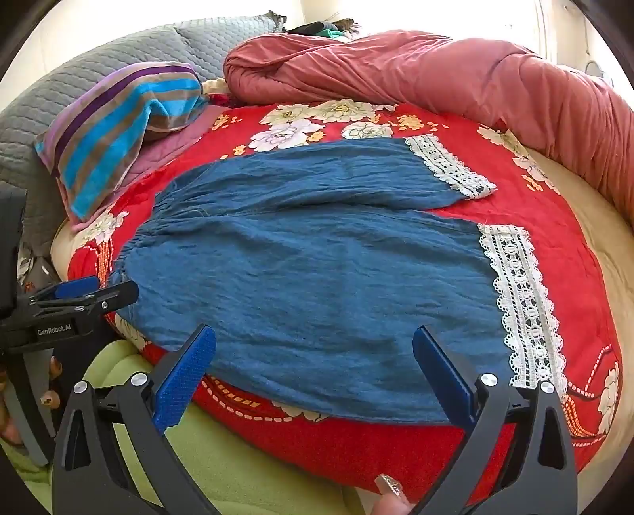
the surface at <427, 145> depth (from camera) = 37.3 centimetres
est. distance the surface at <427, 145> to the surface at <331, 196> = 25.2 centimetres
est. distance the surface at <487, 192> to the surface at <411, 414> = 29.0 centimetres
